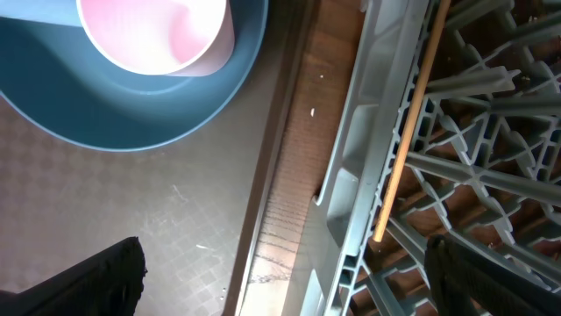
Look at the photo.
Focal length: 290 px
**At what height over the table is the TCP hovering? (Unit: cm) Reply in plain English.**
The drop is 14.9 cm.

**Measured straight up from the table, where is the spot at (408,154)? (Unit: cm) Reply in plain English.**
It's 2.3 cm up.

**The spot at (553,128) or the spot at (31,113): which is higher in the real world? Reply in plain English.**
The spot at (31,113) is higher.

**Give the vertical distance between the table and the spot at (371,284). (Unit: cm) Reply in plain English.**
Its height is 1.8 cm.

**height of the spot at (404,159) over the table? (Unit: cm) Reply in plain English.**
It's 2.5 cm up.

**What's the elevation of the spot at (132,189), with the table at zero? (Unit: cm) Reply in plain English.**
Its height is 0.0 cm.

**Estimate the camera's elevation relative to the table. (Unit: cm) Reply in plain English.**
The camera is at 23.8 cm.

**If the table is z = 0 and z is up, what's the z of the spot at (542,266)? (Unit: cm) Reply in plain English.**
Its height is 4.3 cm.

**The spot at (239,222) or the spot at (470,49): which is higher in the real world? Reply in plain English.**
It's the spot at (470,49).

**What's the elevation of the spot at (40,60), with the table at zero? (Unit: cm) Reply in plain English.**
Its height is 1.7 cm.

